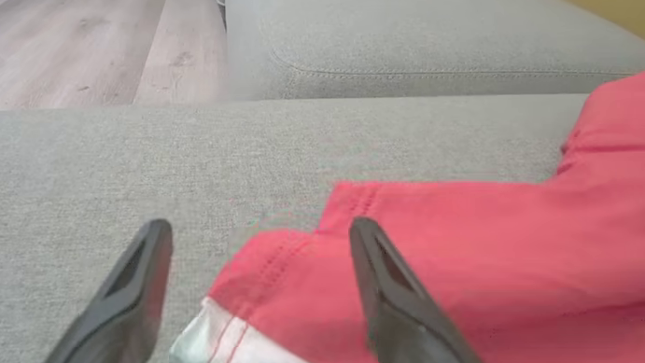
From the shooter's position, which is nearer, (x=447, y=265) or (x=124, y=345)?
(x=124, y=345)

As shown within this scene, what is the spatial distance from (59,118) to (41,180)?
0.10 meters

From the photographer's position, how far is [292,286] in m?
0.15

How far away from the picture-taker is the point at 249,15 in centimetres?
74.6

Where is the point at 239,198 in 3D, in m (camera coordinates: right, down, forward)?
(-0.040, 0.008, 0.217)

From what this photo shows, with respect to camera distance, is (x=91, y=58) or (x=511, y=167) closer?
(x=511, y=167)

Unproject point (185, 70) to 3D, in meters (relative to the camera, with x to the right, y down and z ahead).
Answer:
(-0.419, -0.341, 1.368)

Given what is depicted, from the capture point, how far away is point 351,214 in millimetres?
196

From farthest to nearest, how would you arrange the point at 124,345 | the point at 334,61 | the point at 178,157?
the point at 334,61 > the point at 178,157 > the point at 124,345

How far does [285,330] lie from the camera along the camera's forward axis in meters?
0.14

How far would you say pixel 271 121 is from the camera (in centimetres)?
29.9

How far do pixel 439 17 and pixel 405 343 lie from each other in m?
0.60

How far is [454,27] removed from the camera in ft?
1.96

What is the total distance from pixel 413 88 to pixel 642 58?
1.014 ft

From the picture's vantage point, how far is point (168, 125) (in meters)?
0.29

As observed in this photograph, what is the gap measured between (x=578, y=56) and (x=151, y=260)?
2.056 feet

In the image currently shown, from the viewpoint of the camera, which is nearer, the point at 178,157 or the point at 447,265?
the point at 447,265

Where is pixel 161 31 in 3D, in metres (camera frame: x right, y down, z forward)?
(-0.603, -0.565, 1.663)

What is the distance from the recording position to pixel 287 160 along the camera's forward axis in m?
0.25

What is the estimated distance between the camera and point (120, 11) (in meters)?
1.84

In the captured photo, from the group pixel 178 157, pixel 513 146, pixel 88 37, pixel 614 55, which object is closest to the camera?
pixel 178 157

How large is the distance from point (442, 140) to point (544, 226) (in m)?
0.12

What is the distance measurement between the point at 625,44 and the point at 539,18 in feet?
0.36
